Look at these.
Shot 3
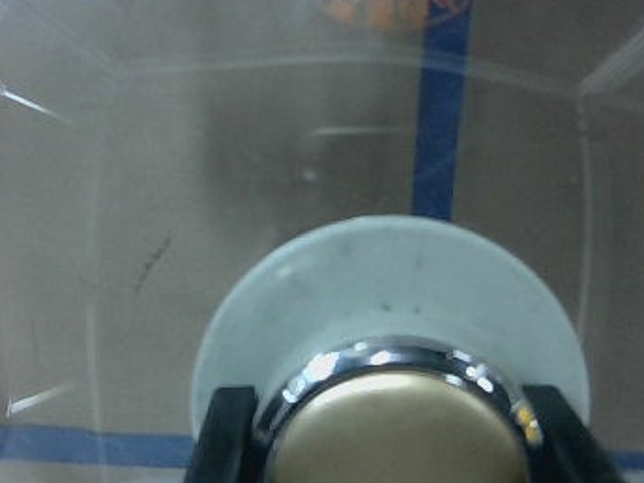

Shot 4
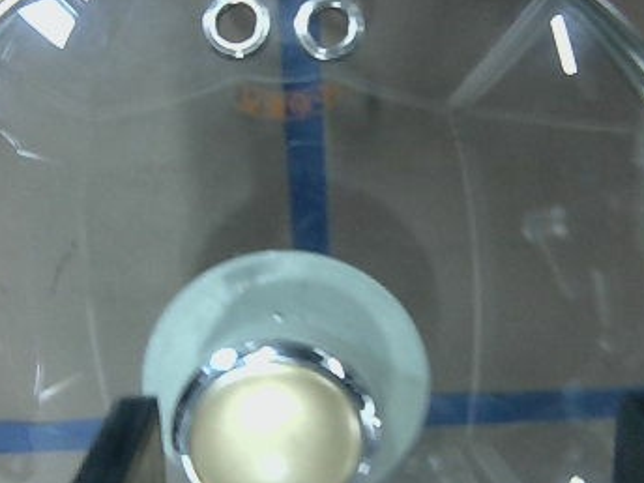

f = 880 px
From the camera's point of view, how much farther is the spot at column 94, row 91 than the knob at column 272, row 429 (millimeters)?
~46 millimeters
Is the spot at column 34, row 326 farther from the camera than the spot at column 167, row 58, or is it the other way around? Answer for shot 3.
the spot at column 34, row 326
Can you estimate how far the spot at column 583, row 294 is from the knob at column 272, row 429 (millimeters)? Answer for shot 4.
~104 millimeters
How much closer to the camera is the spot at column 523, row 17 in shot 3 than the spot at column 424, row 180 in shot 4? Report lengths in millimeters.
38 millimeters
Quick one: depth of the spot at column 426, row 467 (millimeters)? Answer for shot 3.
~125 millimeters
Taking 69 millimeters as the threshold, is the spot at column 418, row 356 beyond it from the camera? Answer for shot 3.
yes
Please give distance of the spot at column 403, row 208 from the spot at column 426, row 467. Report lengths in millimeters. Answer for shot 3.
~98 millimeters
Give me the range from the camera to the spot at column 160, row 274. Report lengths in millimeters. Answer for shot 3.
~214 millimeters
